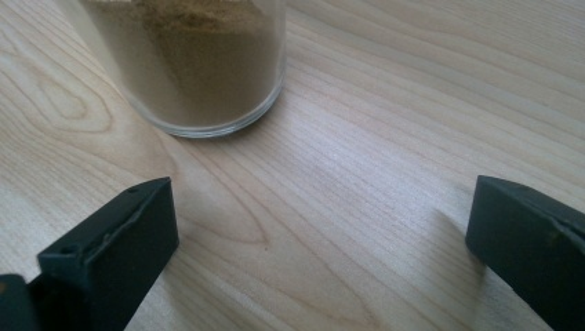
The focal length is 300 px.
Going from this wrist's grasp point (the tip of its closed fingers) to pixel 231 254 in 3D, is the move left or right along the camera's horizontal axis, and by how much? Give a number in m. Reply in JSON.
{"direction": "left", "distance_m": 0.026}

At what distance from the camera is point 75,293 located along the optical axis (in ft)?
0.165

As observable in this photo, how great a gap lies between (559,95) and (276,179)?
0.110 metres

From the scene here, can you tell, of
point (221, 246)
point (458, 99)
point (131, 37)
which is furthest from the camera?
point (458, 99)

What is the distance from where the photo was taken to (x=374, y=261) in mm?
84

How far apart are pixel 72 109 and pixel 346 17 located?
115 mm

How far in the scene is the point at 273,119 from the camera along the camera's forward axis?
106mm

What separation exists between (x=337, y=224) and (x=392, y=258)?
0.059 ft

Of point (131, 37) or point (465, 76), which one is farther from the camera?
point (465, 76)

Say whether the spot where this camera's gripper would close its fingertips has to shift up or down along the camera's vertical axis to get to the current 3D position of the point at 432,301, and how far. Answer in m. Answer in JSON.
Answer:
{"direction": "down", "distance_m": 0.030}

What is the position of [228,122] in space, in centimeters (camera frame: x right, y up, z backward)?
(-2.0, 1.4, -9.5)

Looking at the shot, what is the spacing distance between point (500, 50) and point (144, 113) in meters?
0.139

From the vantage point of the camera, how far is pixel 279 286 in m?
0.081

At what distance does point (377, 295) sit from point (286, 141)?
0.054 meters

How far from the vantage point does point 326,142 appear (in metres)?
0.102

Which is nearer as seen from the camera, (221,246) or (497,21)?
(221,246)

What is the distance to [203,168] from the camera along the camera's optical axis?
0.098m

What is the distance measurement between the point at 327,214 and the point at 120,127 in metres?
0.078

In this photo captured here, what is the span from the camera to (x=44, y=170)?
0.098 meters

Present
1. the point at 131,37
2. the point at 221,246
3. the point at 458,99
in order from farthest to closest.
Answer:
1. the point at 458,99
2. the point at 221,246
3. the point at 131,37

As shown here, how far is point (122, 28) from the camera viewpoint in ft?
0.207

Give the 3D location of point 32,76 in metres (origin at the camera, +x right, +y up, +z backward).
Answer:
(-0.101, 0.035, -0.116)

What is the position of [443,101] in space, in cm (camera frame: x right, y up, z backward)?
(5.6, 2.4, -11.0)

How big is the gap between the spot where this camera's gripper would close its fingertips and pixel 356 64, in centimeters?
5.0

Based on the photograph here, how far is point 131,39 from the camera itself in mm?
65

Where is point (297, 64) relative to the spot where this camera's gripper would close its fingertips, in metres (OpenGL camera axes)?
(-0.007, 0.046, -0.006)
